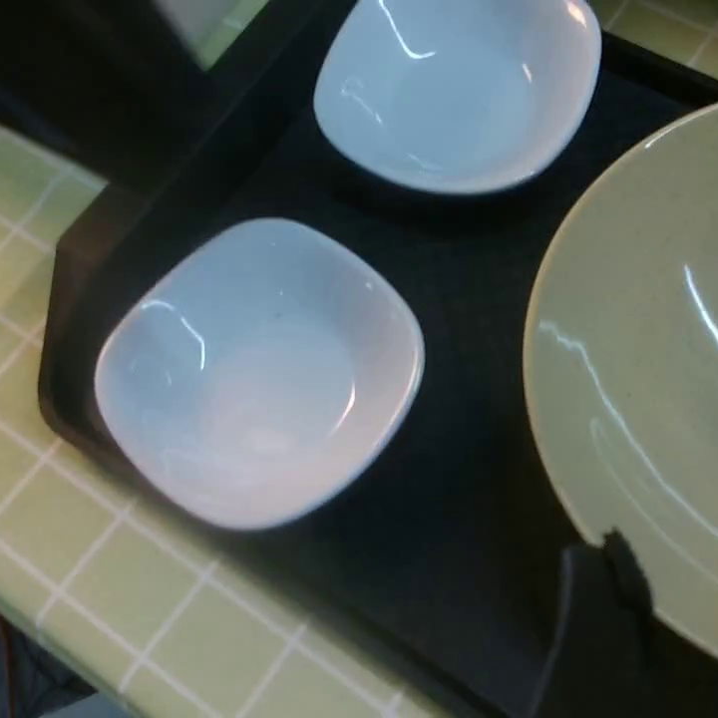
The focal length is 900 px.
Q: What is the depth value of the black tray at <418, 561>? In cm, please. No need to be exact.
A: Depth: 35 cm.
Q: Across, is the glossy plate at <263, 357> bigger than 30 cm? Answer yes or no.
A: no
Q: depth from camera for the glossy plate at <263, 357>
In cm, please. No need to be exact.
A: The camera is 39 cm from the glossy plate at <263, 357>.
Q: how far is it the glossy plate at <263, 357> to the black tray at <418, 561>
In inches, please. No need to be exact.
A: Roughly 4 in in a straight line.
